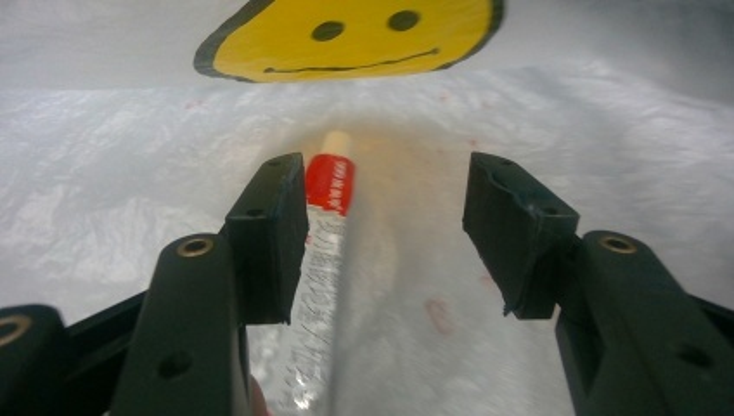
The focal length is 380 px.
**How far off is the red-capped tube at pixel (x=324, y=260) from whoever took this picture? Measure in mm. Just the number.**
144

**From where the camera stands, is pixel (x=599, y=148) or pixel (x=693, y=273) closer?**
pixel (x=693, y=273)

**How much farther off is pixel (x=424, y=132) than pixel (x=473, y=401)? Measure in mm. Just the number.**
76

